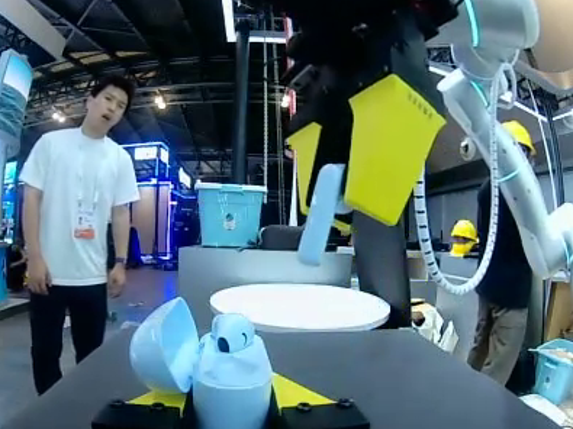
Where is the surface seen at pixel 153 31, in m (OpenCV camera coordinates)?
(-1.719, -2.726, 3.512)

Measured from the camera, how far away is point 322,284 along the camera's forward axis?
1.435m

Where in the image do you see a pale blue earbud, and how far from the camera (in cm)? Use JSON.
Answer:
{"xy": [322, 215], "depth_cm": 8.6}

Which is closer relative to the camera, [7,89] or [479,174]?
[7,89]

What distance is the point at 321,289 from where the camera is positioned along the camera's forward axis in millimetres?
1306

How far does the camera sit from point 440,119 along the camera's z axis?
0.267ft

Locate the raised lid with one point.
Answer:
(163, 345)

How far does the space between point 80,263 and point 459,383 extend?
1.176 metres

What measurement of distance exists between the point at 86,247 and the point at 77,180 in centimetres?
25.5

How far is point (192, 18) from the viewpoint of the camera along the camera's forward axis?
3.336m

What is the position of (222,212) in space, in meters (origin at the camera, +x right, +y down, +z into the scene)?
(-0.313, -0.013, 1.485)

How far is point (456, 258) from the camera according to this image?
193.6 centimetres

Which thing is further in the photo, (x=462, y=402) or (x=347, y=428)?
(x=462, y=402)

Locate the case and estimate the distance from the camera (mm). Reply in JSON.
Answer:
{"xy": [232, 384], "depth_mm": 77}

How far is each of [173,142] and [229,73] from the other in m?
1.943

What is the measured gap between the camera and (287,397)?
0.084m

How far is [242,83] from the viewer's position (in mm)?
2850

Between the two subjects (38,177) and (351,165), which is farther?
(38,177)

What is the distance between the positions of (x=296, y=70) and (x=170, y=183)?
5.569m

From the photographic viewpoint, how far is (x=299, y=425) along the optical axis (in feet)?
0.222
